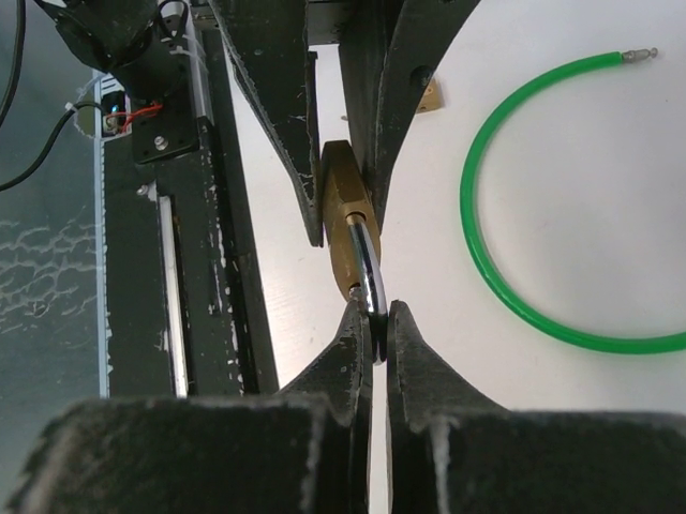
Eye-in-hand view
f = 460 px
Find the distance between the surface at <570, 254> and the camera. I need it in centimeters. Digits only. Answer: 37.4
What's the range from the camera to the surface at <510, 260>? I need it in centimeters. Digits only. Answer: 38.4
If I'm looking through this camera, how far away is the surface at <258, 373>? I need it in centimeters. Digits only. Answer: 40.5
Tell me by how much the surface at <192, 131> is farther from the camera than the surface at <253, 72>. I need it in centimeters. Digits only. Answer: 37.7
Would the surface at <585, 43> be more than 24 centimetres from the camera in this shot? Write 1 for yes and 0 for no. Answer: 1
